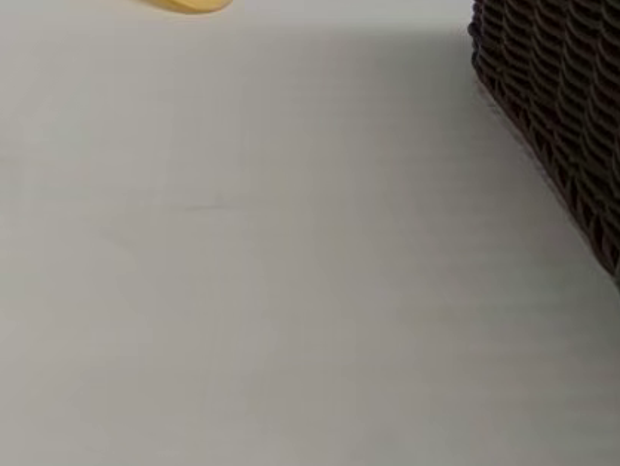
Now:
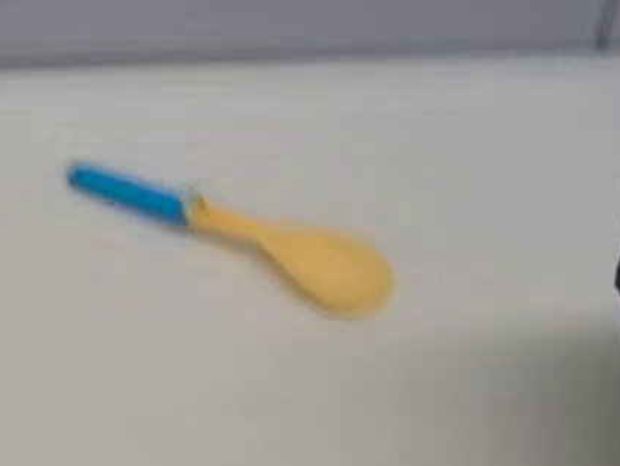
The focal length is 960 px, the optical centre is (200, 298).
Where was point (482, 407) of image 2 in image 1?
[317, 67]
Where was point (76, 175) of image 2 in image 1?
out of view
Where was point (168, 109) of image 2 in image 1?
out of view
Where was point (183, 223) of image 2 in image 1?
out of view
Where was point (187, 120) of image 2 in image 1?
out of view
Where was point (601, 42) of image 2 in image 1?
out of view
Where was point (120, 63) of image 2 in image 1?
out of view
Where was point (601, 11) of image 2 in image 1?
out of view
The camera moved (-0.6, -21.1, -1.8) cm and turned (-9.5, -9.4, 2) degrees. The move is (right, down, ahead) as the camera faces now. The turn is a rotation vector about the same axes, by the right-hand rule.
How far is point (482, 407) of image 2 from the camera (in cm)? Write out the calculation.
In image 1: (317, 67)
Lens distortion: small
With the camera's turn undone = (317, 67) rotated by (9.5, 9.4, -2) degrees = (482, -129)
Disparity in y = -129 - 407 = -536 px
Pixels from centre = -129 - 298 = -427 px
Depth = (focal length * move down - pixels from centre * move ahead) / disparity = (960 * (-21.1) - (-427) * (-1.8)) / (-536) = (-20256 - 768.6) / (-536) = -21024.6 / (-536) = 39.2 cm
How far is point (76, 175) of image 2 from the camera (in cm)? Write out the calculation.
In image 1: out of view, so can't triangulate
Depth by eye: about 49.4 cm
